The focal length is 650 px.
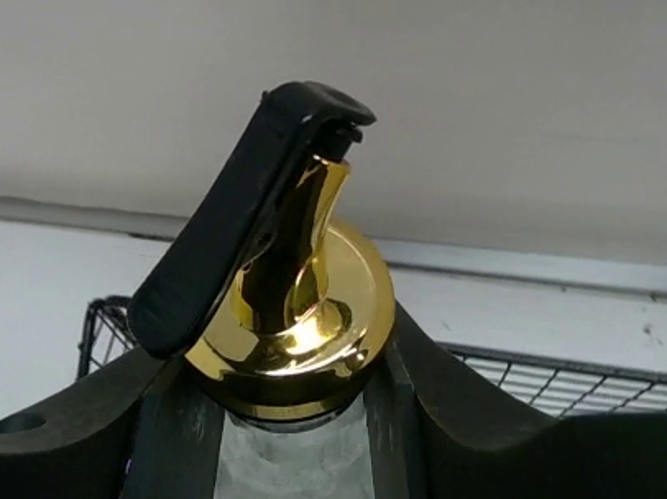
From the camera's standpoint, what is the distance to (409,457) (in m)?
0.075

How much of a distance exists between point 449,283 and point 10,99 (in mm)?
317

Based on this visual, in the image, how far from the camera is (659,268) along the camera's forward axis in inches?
17.91

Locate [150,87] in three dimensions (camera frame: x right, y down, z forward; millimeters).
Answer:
(-107, -95, 373)

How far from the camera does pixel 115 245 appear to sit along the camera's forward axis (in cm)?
49.2

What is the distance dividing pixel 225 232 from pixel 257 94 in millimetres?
297

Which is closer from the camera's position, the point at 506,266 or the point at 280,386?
the point at 280,386

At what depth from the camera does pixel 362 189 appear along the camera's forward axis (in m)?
0.430

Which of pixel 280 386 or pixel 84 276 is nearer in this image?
pixel 280 386

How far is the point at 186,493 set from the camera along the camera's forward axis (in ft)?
0.331

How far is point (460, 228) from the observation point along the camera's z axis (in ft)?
1.493

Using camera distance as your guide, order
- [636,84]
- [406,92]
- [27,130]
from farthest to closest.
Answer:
[27,130], [406,92], [636,84]

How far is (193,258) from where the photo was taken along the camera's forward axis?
81 mm

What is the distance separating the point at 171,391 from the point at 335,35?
0.258 meters

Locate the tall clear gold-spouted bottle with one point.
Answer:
(289, 309)

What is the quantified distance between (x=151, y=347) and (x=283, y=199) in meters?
0.025

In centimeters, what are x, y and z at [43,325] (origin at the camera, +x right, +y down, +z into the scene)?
(-20.9, 5.5, 46.5)

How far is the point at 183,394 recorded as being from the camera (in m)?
0.099
